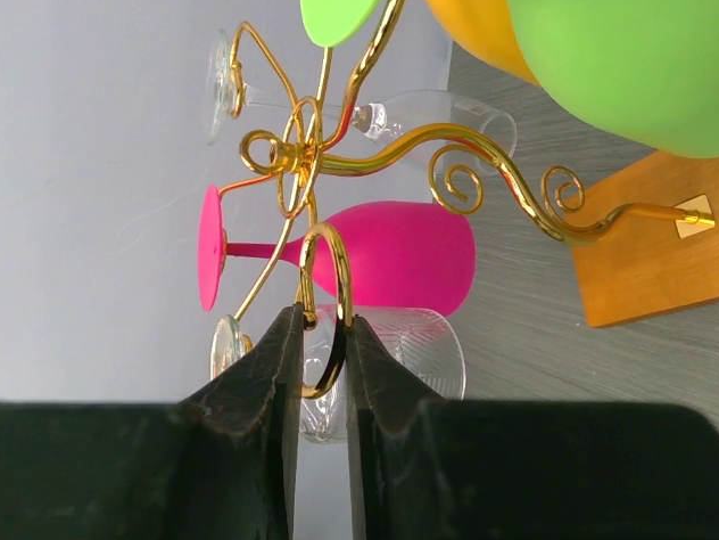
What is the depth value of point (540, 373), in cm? 50.8 centimetres
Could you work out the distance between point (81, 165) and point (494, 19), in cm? 51.7 centimetres
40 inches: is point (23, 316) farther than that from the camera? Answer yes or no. no
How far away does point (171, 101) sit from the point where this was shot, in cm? 60.0 centimetres
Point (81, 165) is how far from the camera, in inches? 22.3 inches
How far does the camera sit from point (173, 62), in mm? 595 millimetres
